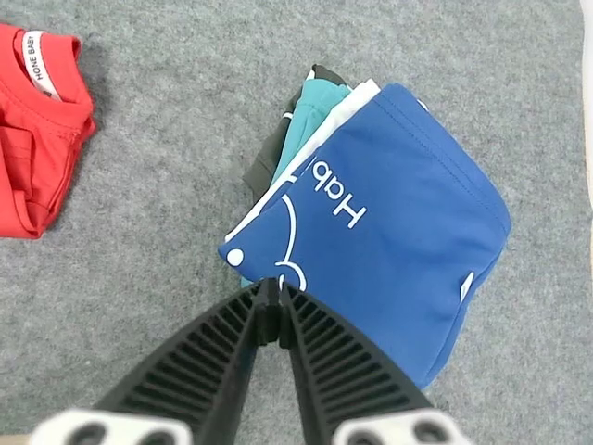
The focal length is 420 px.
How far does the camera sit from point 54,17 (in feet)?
0.94

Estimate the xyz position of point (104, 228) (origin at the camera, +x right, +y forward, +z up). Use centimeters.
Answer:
(-13.5, 28.2, -0.4)

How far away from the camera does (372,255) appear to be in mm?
278

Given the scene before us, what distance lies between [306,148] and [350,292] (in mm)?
105

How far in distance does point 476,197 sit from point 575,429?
29.7 centimetres

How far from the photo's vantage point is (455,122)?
40.9cm

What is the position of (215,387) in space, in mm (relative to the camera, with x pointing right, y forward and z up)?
(-19, 89, -35)

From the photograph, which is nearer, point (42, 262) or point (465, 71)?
point (42, 262)

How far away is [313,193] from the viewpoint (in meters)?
0.28

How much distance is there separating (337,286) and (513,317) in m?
0.23

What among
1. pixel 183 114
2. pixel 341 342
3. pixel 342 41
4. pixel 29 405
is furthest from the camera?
pixel 342 41

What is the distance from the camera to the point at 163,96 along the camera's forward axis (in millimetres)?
308

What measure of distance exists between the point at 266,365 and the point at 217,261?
0.09 m

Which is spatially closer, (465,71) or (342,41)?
(342,41)

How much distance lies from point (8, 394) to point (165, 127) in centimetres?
19.7

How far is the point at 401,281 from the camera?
27.2cm

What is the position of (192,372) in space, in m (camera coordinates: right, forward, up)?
(-0.025, 0.092, -0.033)

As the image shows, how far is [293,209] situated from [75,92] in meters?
0.15

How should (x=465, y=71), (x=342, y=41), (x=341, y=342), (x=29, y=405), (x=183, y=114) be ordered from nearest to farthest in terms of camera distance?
(x=341, y=342)
(x=29, y=405)
(x=183, y=114)
(x=342, y=41)
(x=465, y=71)

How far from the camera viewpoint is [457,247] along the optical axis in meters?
0.28

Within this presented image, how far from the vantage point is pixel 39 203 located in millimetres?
261

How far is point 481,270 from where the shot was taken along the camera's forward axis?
0.931 ft
